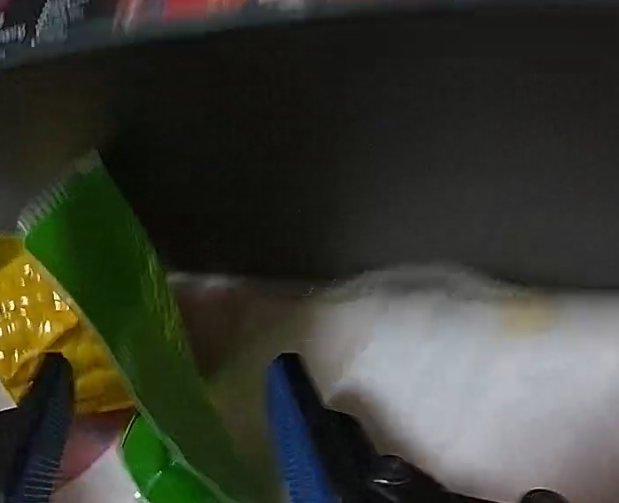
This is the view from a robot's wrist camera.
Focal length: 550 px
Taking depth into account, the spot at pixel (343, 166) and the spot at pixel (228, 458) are 0.075m apart.
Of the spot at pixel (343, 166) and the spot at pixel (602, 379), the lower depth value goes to the spot at pixel (343, 166).
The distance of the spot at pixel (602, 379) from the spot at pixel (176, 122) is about 0.119m.
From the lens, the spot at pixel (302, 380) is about 0.108m away.
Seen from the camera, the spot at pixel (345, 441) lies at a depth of 0.088m.
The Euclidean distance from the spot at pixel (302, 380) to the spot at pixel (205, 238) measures 0.049m.
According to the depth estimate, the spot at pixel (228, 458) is 0.124m from the camera.
